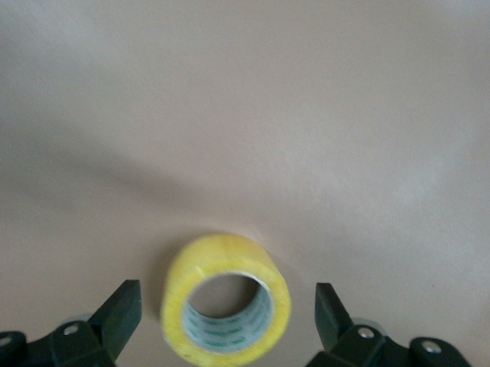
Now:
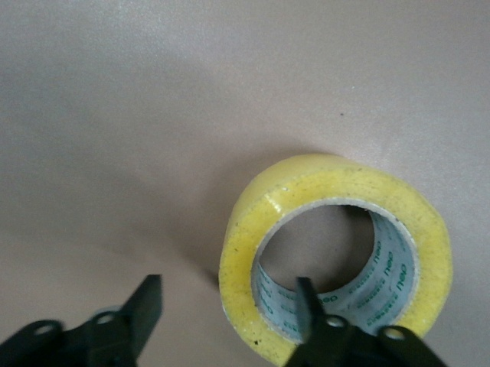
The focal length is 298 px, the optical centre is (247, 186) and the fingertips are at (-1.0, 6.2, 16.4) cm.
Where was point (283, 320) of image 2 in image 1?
[204, 340]
